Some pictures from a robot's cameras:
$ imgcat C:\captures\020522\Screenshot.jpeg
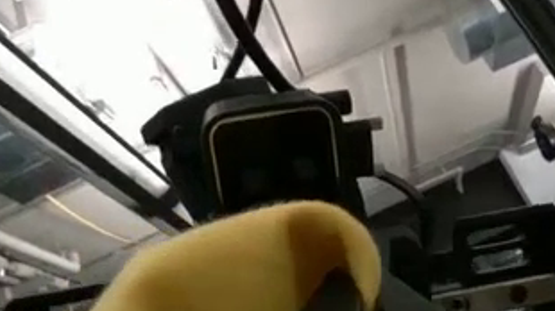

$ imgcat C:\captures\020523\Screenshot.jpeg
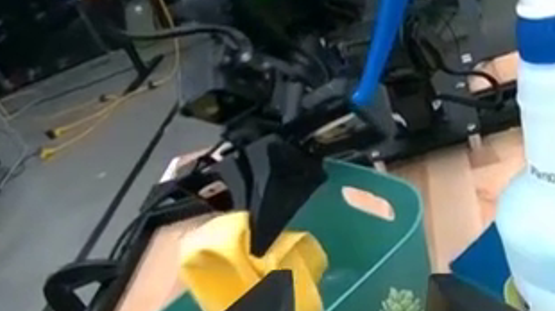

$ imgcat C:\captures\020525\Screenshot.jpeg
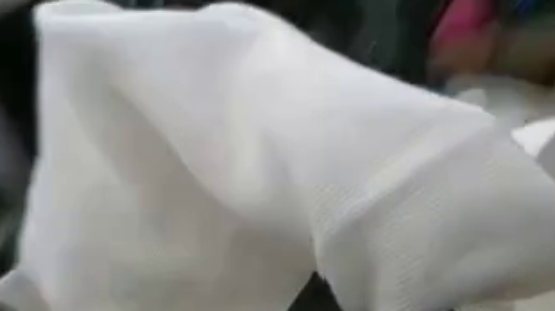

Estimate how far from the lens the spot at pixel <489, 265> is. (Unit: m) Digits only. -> 0.08
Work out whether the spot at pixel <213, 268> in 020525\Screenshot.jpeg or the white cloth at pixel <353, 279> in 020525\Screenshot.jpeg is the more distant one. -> spot at pixel <213, 268> in 020525\Screenshot.jpeg
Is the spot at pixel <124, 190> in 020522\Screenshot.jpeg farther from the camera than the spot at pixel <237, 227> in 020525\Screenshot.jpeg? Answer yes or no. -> yes
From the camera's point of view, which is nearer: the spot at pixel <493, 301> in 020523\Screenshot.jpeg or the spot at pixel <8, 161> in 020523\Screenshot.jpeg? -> spot at pixel <493, 301> in 020523\Screenshot.jpeg
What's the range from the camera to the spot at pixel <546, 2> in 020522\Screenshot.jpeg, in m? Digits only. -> 0.66
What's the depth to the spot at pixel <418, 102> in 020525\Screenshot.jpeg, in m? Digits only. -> 0.10
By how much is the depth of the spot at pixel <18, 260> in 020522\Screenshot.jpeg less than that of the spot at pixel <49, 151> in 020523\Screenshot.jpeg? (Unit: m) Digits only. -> 0.60
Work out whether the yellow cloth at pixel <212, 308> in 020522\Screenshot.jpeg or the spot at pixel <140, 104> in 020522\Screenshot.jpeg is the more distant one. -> spot at pixel <140, 104> in 020522\Screenshot.jpeg
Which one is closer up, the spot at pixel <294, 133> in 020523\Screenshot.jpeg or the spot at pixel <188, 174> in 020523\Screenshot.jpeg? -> spot at pixel <294, 133> in 020523\Screenshot.jpeg
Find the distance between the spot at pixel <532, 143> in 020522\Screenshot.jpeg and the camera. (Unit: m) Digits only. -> 4.64
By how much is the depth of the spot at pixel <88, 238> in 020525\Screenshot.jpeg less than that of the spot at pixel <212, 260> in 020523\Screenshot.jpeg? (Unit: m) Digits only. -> 0.26
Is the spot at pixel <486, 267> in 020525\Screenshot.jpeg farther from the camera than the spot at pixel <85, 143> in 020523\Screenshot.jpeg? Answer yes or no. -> no
